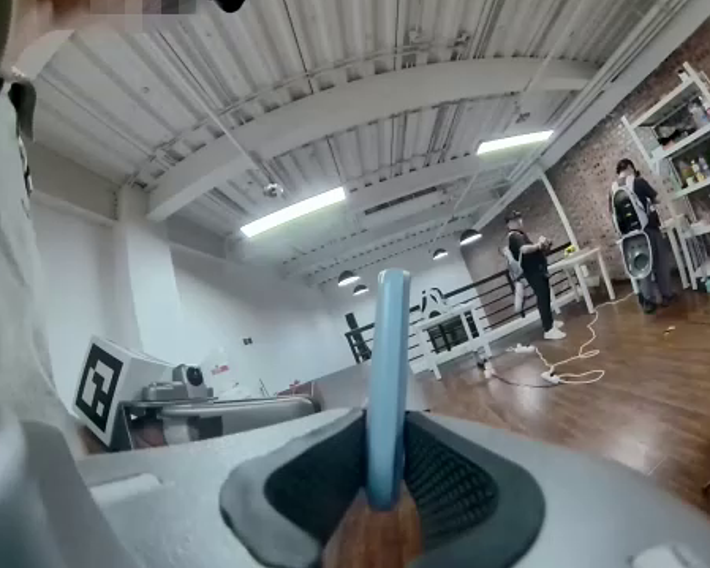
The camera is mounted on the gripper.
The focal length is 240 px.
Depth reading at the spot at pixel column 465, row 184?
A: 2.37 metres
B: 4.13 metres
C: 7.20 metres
B
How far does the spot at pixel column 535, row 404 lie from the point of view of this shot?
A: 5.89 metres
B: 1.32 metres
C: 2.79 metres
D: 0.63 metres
B
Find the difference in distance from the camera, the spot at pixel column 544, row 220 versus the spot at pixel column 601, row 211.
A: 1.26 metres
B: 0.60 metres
A
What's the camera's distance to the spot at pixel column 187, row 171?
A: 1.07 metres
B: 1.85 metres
B
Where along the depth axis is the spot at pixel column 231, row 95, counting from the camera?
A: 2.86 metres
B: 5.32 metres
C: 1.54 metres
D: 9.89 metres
C
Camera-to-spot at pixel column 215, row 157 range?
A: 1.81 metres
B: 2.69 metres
A
